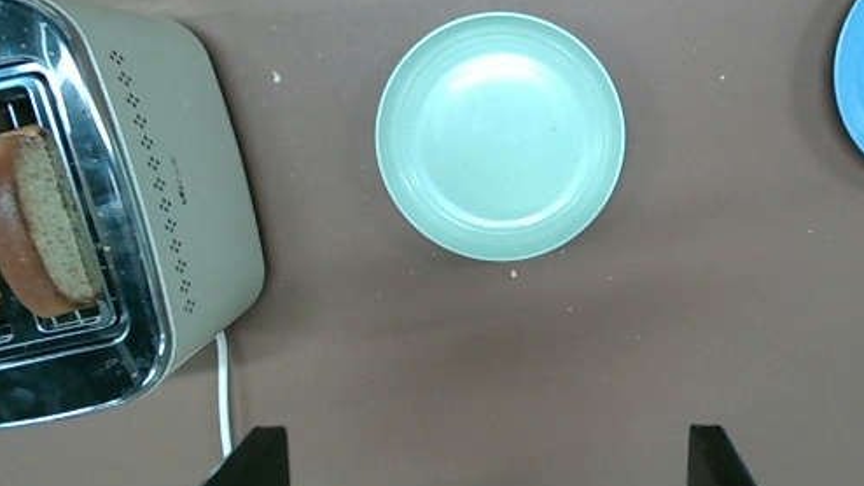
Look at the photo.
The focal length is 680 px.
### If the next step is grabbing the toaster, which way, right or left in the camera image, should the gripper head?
Left

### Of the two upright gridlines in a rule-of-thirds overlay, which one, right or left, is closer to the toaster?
Left

